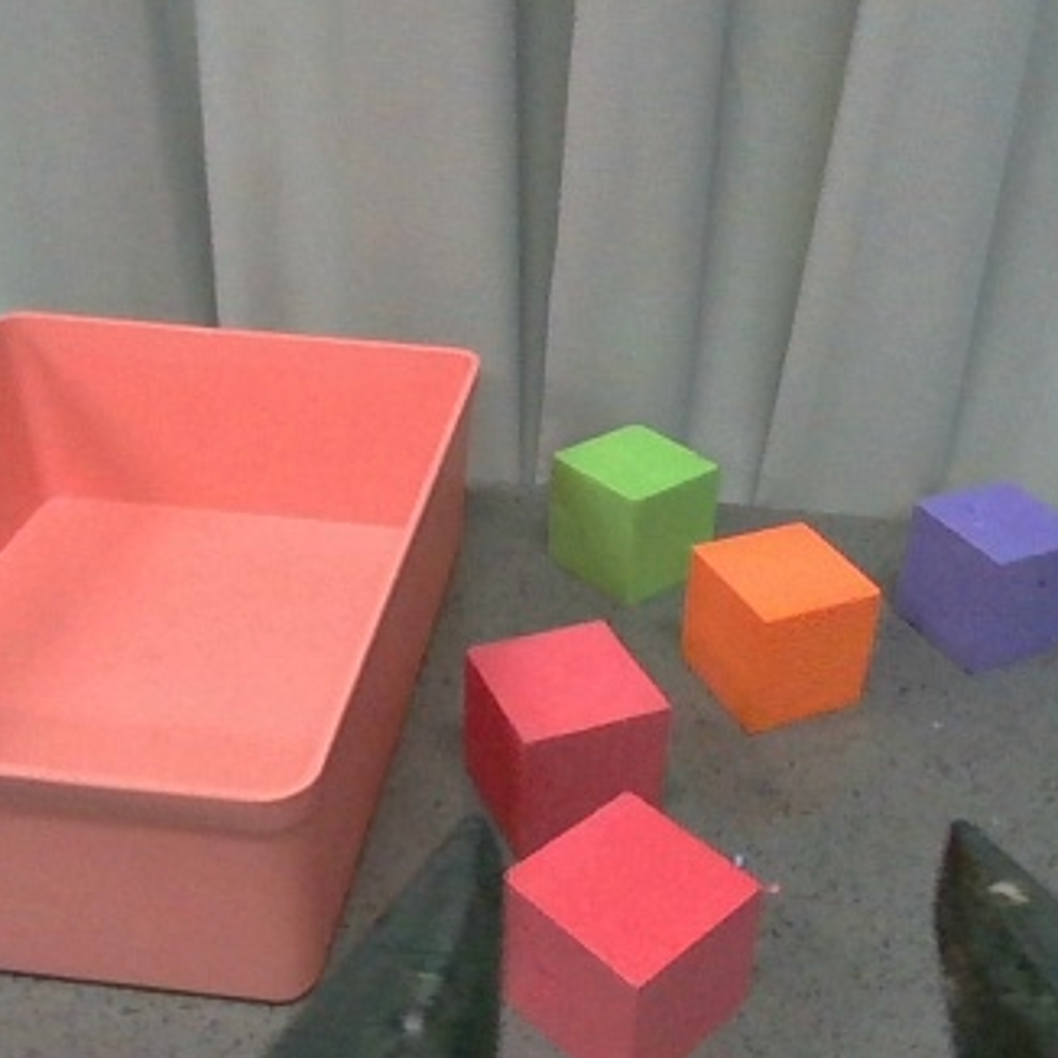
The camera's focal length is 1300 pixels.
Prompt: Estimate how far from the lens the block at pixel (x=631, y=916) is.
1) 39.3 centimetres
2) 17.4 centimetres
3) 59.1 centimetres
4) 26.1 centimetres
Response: 1

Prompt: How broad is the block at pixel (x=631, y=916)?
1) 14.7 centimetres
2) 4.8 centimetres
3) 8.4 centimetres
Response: 3

